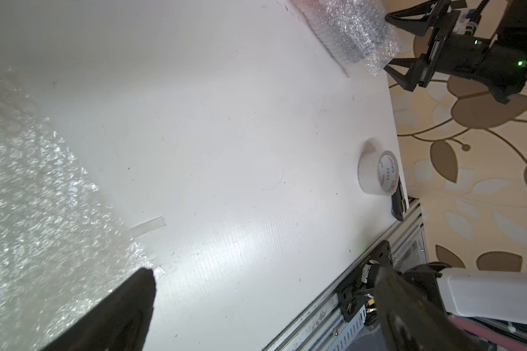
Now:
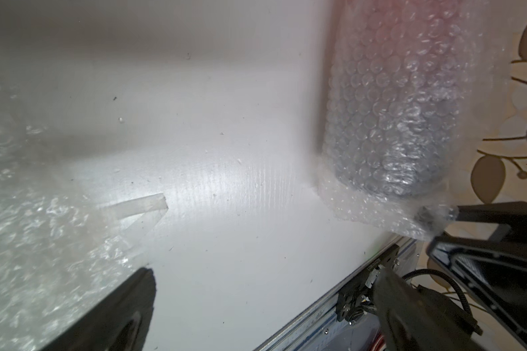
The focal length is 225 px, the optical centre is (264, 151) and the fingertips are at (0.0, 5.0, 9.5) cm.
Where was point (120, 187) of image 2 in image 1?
[136, 215]
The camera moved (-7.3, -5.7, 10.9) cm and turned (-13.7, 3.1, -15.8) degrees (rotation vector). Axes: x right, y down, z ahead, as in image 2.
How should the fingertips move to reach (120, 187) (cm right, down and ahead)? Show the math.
Same point in image 1: (136, 215)
Lens distortion: small
With the camera's turn undone = (136, 215) rotated by (13.7, -3.1, 15.8) degrees = (117, 122)
Parallax in y = 122 - 187 = -65 px
Pixels from centre = 122 - 151 = -29 px
Depth = (focal length × move down - pixels from centre × move ahead) / parallax = (225 × (-5.7) - (-29) × 10.9) / (-65) = (-1282.5 - (-316.1)) / (-65) = -966.4 / (-65) = 14.9 cm
Right of the camera ≈ -9.6 cm
Down from the camera ≈ 2.2 cm
Offset = (right, down, depth) - fingertips = (-9.6, 2.2, 14.9) - (0.0, 5.0, 9.5) = (-9.6, -2.8, 5.4) cm
Between the fingers? no
